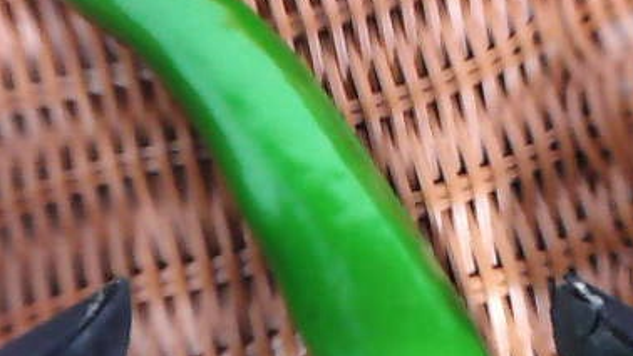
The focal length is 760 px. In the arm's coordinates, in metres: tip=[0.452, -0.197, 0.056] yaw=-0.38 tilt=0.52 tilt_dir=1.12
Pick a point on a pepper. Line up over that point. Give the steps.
Pepper: pixel (282, 174)
Going straight down, the gripper lands at: (345, 303)
Error right in the image ≈ -0.011 m
Error up in the image ≈ 0.022 m
Image right, in the arm's axes = (cos(yaw), sin(yaw)) = (cos(-0.38), sin(-0.38)) = (0.929, -0.371)
Image up, in the arm's axes = (-sin(yaw), cos(yaw)) = (0.371, 0.929)
Move = error right * image right + error up * image up = -0.011 * (0.929, -0.371) + 0.022 * (0.371, 0.929) = (-0.002, 0.025) m
New position = tip + move = (0.452, -0.197) + (-0.002, 0.025) = (0.450, -0.172) m
Length of the move = sqrt((-0.002)^2 + 0.025^2) = 0.025 m
Lined up before the move (within 0.02 m)? 0.025 >= 0.02, so no
